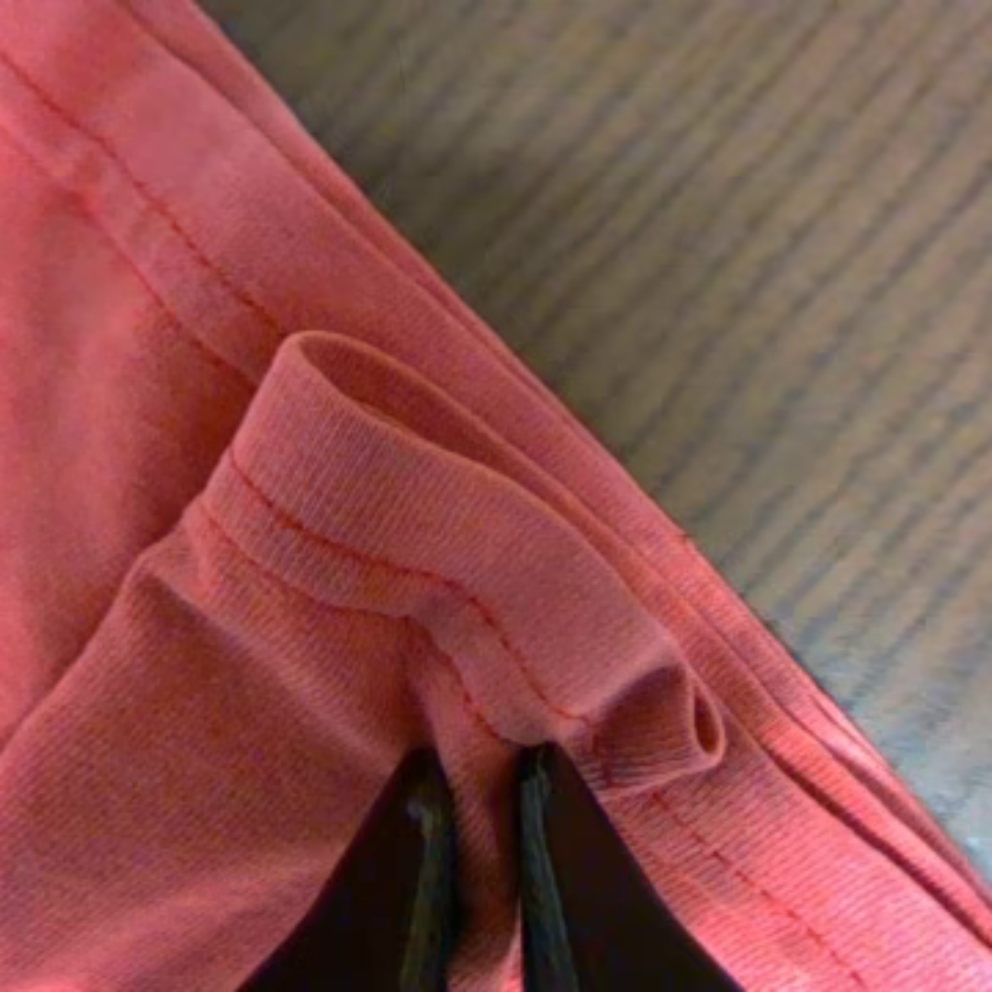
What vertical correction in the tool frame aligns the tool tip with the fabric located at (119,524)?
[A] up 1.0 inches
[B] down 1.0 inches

A

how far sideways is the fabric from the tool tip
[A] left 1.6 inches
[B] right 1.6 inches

A

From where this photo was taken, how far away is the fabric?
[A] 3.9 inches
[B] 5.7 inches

A

